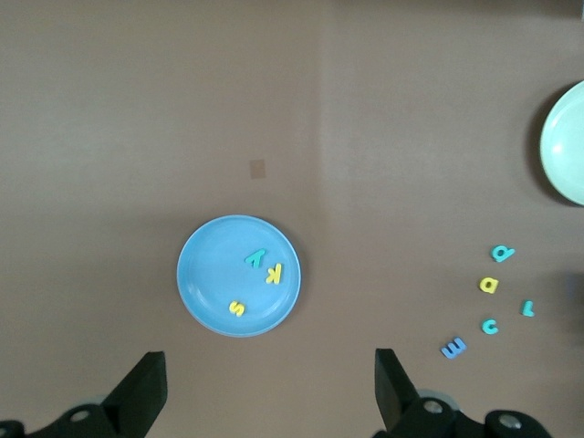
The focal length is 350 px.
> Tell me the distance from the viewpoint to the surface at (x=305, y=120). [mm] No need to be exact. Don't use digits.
five hundred fifty-three millimetres
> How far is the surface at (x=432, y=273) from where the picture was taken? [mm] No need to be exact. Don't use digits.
five hundred seventy-eight millimetres
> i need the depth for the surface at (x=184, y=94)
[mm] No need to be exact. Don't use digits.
five hundred fifty-three millimetres
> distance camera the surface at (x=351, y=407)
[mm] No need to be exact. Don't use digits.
six hundred eleven millimetres
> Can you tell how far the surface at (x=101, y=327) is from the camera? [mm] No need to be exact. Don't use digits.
six hundred five millimetres
